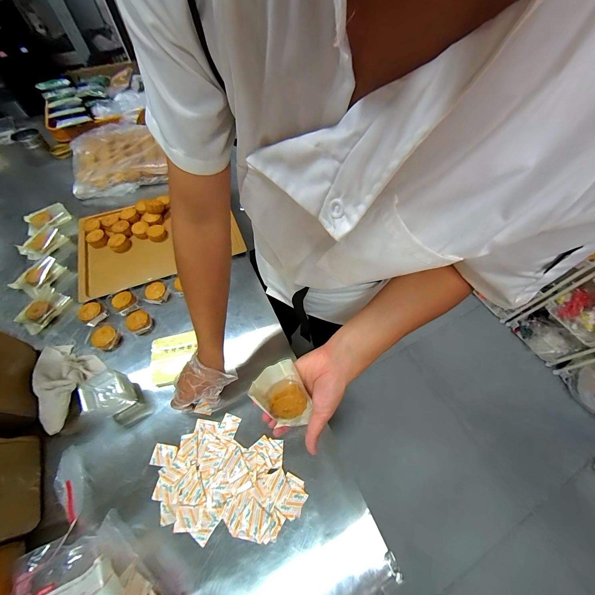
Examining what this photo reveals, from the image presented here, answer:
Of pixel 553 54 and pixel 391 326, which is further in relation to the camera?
pixel 391 326

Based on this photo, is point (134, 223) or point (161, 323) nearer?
point (161, 323)

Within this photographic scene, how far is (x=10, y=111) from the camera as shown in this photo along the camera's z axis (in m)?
1.81

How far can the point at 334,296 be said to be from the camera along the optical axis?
49.1 centimetres

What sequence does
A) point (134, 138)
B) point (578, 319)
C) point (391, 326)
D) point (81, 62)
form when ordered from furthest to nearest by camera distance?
1. point (81, 62)
2. point (578, 319)
3. point (134, 138)
4. point (391, 326)

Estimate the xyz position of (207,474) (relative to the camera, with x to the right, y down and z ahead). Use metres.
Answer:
(-0.162, 0.318, 0.467)

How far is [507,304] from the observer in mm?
306

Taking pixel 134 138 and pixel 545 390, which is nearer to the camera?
pixel 134 138

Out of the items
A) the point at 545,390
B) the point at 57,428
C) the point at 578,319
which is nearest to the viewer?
the point at 57,428

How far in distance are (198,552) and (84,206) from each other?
3.196 feet

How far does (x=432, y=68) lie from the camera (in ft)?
0.46

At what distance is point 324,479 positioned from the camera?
1.573ft

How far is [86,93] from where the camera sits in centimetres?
103.9

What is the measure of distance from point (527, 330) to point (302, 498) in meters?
1.65

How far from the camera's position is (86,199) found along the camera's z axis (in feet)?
2.75

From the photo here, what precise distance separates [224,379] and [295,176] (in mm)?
384

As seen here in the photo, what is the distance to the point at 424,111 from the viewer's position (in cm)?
14.4

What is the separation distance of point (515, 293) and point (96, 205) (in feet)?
3.64

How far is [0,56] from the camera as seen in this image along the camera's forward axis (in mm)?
1391

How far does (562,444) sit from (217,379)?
1873 millimetres

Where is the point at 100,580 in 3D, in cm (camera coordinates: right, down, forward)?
(-26.1, 37.5, 34.3)

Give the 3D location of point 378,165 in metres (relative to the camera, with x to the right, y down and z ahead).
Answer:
(0.052, -0.085, 0.167)

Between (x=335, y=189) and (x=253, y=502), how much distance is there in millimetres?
509
